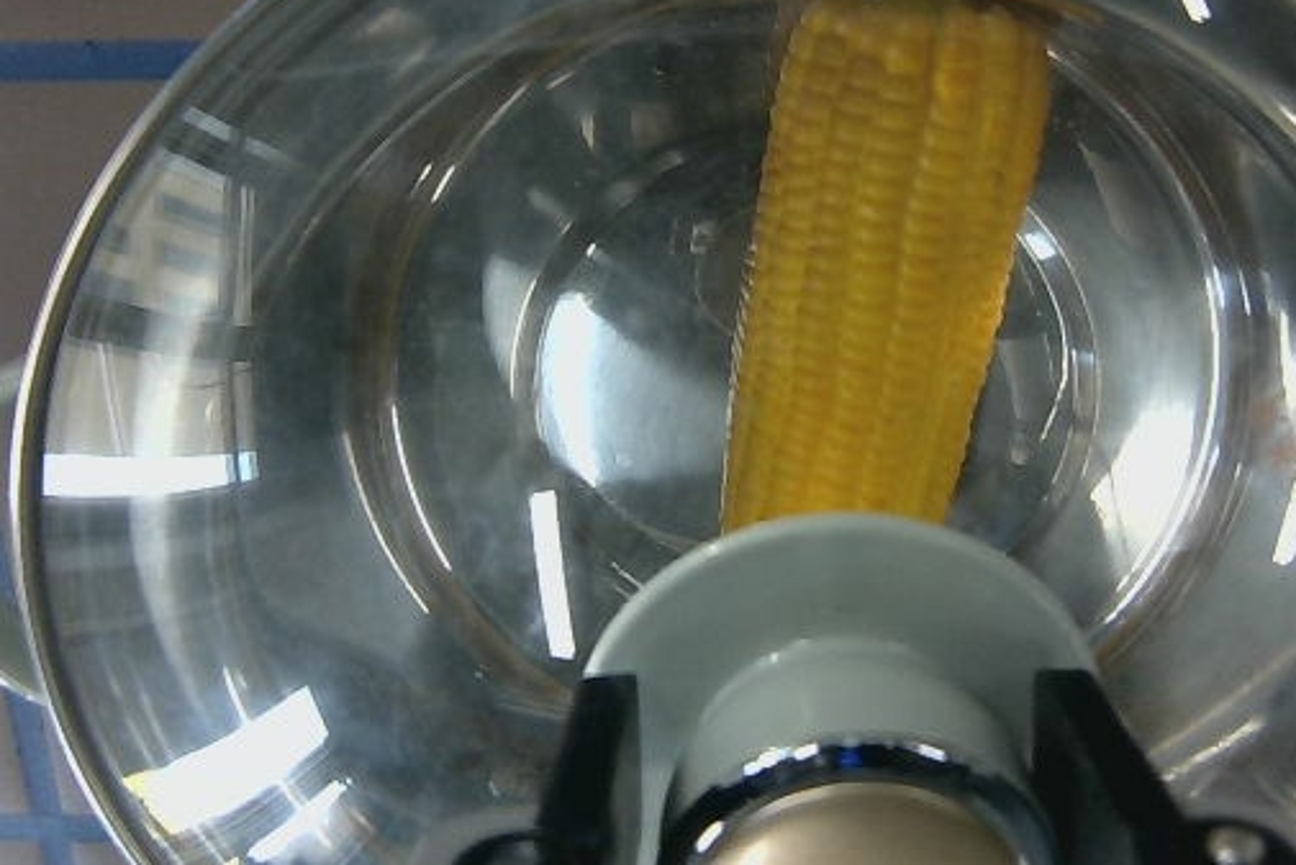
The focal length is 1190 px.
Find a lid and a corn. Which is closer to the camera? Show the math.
Lid: pixel (375, 399), depth ≈ 23.7 cm
Corn: pixel (912, 96), depth ≈ 20.2 cm
Depths: 20.2 < 23.7
Closer: corn
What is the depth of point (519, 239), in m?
0.268
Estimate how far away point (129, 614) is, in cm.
19.0
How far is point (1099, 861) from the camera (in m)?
0.122
